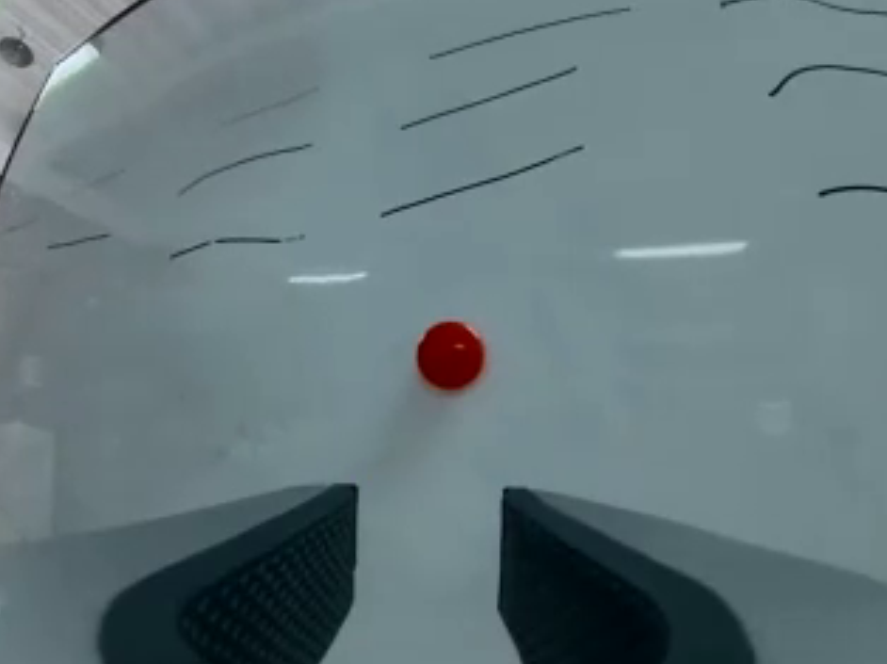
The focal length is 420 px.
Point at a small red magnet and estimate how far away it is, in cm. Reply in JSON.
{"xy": [453, 357], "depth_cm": 16.9}
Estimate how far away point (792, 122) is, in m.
0.15
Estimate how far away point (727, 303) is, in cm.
14.0
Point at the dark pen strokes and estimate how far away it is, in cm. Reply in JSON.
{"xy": [487, 182], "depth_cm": 19.2}
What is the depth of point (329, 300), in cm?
20.3
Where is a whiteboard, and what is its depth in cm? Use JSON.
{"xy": [786, 382], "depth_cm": 12.4}
